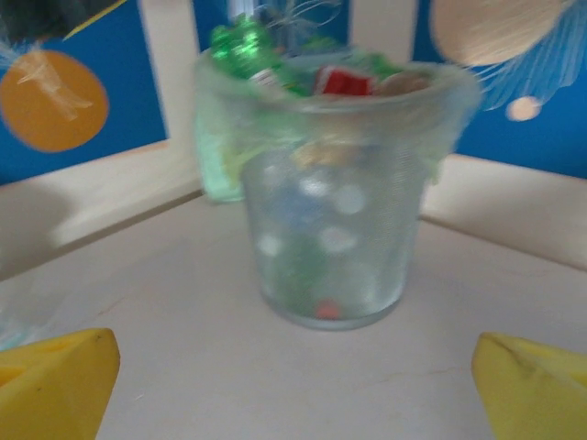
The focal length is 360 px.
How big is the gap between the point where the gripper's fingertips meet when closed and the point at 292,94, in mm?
239

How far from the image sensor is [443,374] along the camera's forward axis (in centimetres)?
38.9

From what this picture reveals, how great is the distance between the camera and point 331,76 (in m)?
0.34

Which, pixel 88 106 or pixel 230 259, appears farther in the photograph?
pixel 88 106

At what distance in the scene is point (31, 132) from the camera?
23.16 inches

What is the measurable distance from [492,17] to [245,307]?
0.54m

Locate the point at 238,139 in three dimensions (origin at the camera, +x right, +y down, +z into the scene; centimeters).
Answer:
(-4.6, -7.1, 31.8)

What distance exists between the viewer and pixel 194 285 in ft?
1.77

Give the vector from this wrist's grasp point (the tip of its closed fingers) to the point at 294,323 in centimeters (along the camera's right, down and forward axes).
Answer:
(0.3, 9.9, 36.9)

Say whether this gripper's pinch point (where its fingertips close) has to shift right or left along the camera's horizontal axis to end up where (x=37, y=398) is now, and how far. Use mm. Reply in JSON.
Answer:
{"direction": "left", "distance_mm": 49}

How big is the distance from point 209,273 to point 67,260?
260 mm

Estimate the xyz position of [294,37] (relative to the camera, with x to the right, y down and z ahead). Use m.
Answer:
(0.007, -0.387, 0.759)

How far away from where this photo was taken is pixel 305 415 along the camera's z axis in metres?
0.35

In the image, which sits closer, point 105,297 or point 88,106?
point 105,297

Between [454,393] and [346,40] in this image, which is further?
[346,40]

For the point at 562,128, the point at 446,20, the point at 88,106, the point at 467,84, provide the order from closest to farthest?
the point at 467,84
the point at 562,128
the point at 446,20
the point at 88,106

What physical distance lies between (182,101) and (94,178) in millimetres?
242

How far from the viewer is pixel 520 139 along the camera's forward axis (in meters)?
0.55

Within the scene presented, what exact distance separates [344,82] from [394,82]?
1.93 inches

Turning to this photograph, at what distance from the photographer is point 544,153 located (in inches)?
21.11

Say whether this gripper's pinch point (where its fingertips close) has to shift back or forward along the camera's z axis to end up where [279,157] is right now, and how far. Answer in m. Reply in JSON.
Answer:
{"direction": "forward", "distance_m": 0.223}

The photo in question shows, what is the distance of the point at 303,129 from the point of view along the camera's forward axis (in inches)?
11.25

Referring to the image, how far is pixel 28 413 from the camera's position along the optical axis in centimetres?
6.4

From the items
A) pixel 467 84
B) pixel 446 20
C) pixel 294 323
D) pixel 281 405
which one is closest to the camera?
pixel 467 84

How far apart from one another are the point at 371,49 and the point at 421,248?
371 millimetres

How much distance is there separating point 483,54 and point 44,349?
64.0 centimetres

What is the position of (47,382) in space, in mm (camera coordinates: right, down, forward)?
(-47, 31, 68)
